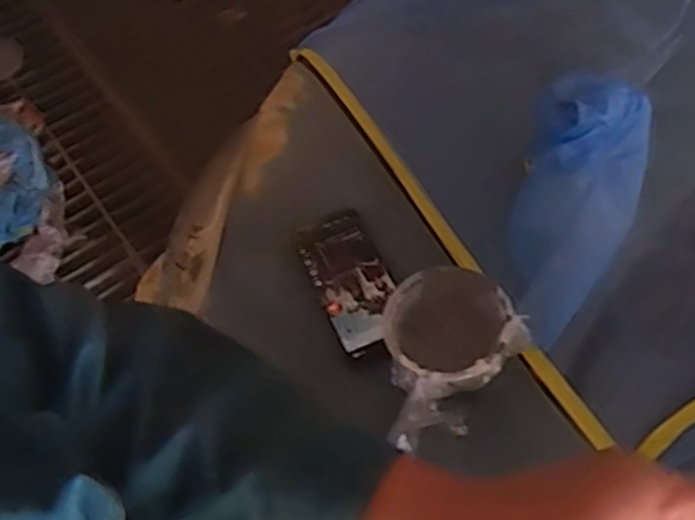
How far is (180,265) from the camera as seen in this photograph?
82.3 cm

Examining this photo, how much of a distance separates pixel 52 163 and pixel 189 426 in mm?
1637

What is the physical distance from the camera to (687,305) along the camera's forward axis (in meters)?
0.67

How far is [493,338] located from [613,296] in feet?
0.61

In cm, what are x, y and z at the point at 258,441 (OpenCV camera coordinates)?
(-4.5, 9.2, 38.0)

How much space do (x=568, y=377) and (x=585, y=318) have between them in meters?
0.06

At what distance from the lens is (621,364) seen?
66.3 centimetres

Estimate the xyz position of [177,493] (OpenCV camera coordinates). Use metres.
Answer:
(-0.087, 0.119, 0.382)

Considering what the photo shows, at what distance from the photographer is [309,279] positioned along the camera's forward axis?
72.2 cm

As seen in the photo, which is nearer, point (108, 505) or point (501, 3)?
point (108, 505)

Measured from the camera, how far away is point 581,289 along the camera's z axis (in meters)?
0.67

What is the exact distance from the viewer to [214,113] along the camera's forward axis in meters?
1.99

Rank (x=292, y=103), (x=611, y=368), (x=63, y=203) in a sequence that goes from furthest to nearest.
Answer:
(x=63, y=203) > (x=292, y=103) > (x=611, y=368)

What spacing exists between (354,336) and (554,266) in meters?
0.19

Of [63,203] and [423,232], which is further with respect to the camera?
[63,203]

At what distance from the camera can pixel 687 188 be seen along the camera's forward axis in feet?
2.36

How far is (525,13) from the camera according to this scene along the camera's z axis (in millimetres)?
861

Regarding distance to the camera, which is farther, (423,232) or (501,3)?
(501,3)

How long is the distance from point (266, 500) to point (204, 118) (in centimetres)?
170.3

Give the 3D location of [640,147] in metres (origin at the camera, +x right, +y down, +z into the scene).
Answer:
(0.259, -0.099, 0.680)

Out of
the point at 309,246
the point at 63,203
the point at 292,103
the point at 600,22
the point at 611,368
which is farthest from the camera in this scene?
the point at 63,203

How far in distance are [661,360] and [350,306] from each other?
27.3 cm

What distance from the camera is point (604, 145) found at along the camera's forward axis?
2.181 feet
